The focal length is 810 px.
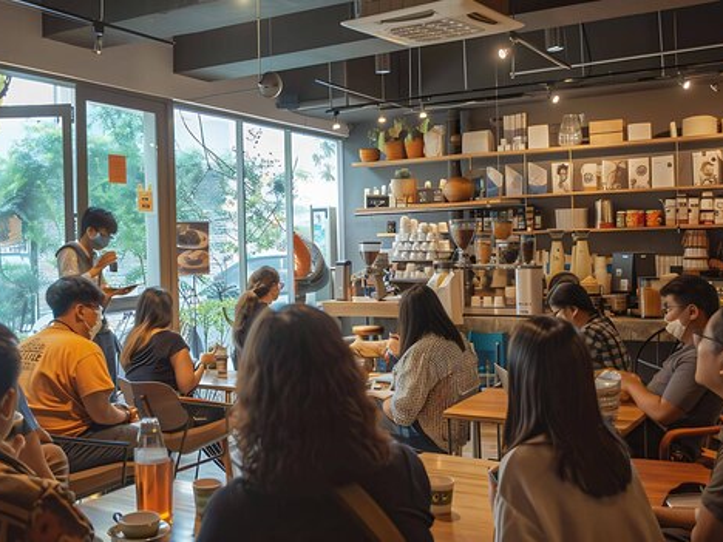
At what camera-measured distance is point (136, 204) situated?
6.75m

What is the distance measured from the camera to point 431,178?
9.74 m

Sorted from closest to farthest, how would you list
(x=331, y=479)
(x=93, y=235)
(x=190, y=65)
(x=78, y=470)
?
1. (x=331, y=479)
2. (x=78, y=470)
3. (x=93, y=235)
4. (x=190, y=65)

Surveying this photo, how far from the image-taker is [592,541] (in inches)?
70.7

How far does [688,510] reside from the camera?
2241mm

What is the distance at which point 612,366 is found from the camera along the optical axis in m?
4.26

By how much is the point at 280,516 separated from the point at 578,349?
2.77ft

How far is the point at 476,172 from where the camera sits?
336 inches

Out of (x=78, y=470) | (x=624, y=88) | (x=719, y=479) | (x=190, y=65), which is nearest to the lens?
(x=719, y=479)

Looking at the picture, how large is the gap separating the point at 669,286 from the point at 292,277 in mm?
5810

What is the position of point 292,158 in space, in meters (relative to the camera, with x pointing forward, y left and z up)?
(9.32, 0.79, 1.30)

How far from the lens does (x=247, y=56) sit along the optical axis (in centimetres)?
672

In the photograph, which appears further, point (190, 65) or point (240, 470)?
point (190, 65)

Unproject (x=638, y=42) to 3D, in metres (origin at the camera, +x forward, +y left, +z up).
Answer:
(8.18, -2.76, 2.27)

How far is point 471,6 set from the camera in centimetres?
400

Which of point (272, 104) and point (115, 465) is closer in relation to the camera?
point (115, 465)

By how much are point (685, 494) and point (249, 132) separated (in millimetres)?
6756

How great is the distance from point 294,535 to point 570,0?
16.3ft

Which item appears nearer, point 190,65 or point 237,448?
point 237,448

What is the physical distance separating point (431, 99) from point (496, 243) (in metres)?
2.94

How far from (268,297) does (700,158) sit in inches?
196

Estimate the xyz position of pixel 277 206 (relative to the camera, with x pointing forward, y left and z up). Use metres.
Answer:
(9.10, 0.95, 0.73)

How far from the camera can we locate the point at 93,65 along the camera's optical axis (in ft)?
20.3
